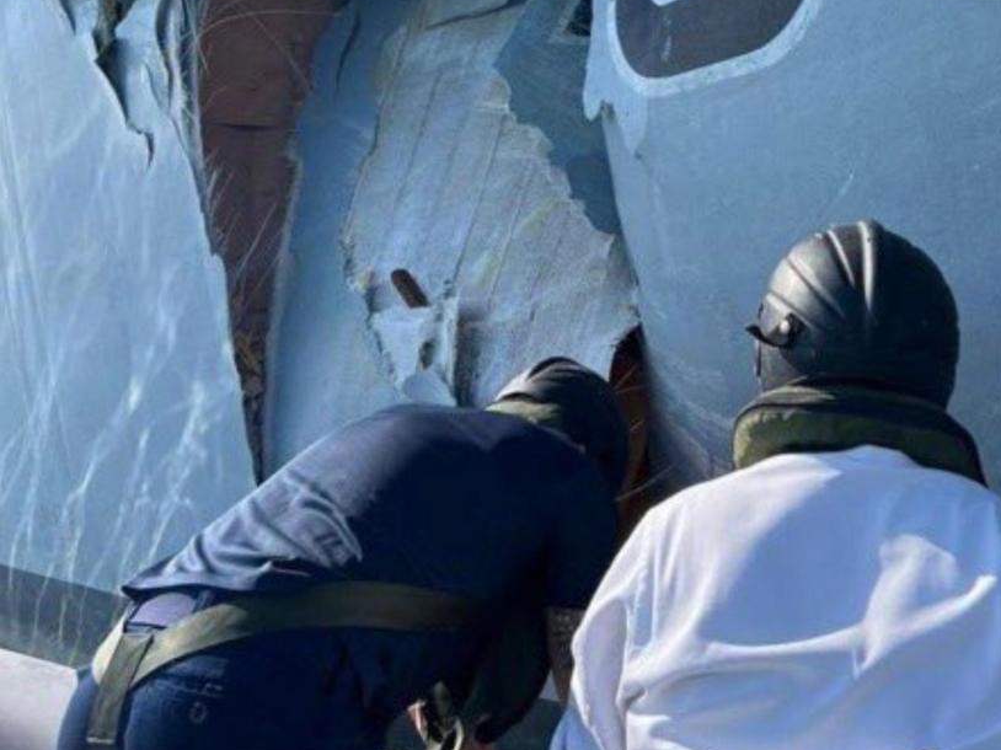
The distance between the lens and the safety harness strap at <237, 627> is 2.809 meters.
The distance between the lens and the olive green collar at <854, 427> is 2.556 meters.
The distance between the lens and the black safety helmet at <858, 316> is 2.642 meters.
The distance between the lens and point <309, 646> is 2.796 meters.
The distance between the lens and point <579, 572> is 2.971 meters.
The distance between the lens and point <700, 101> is 3.405 meters.
